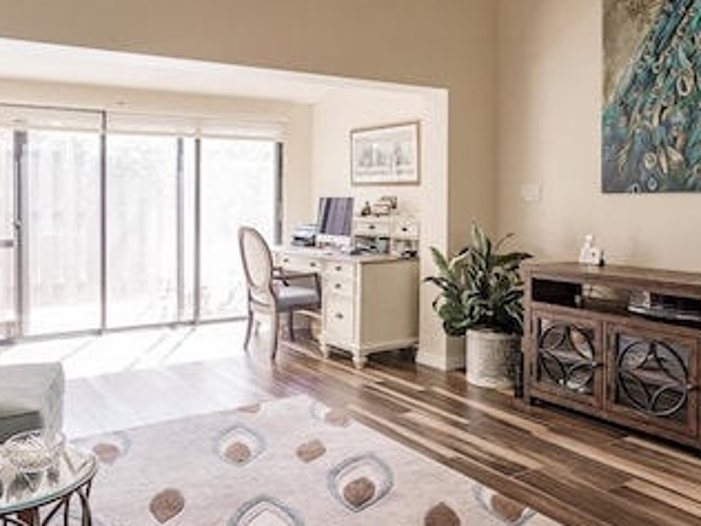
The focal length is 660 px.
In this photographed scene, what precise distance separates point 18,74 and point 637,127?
4.44 m

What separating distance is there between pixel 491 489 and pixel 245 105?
14.3 ft

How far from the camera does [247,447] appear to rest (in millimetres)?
3282

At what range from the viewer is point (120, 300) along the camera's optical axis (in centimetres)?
599

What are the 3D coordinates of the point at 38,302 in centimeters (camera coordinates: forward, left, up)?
(563, 267, -33)

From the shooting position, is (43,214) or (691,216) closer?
(691,216)

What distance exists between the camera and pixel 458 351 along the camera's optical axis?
4743 mm

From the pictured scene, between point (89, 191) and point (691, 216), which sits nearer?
point (691, 216)

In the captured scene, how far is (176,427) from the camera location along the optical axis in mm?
3535

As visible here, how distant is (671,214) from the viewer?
12.3ft

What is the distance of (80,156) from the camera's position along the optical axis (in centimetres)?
562

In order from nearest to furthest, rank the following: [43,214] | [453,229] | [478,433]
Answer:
[478,433], [453,229], [43,214]

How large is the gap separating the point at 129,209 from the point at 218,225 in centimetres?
85

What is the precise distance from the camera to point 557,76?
14.1 ft

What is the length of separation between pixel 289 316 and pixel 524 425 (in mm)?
2779

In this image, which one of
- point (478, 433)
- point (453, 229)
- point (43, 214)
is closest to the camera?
point (478, 433)

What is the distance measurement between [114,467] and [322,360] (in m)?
2.15

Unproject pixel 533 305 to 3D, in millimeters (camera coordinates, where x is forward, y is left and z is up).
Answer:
(3891, -1044, -226)

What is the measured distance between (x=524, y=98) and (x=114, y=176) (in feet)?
11.7

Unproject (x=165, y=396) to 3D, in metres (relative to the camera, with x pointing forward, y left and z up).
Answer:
(4.09, 1.13, -0.79)

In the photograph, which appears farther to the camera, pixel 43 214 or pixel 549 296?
pixel 43 214

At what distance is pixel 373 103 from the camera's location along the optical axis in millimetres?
5635

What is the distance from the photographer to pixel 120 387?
4257 mm
